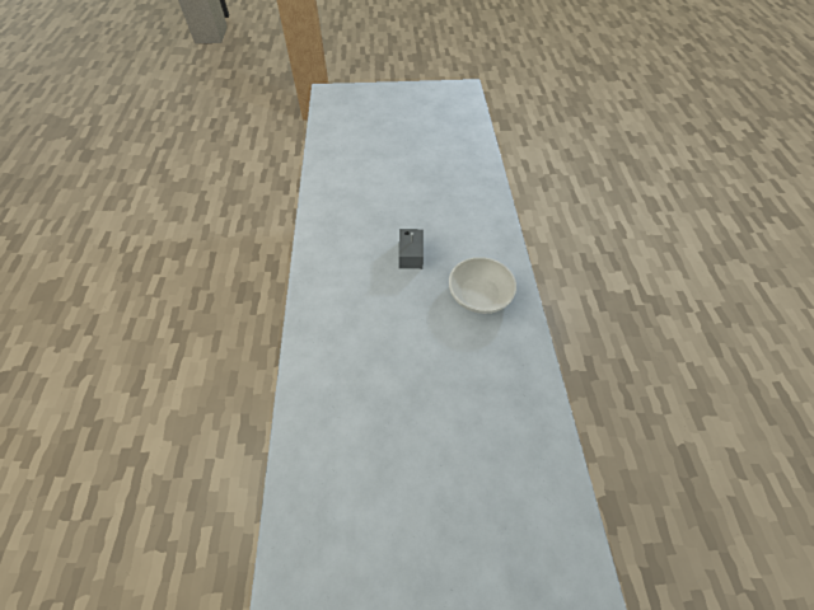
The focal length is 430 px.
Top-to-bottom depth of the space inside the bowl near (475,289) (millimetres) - 33 millimetres
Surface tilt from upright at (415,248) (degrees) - 90°
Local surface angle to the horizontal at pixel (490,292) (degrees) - 0°
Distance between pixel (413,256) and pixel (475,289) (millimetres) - 145 millimetres
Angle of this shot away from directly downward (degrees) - 34°
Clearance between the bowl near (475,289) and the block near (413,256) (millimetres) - 66 millimetres
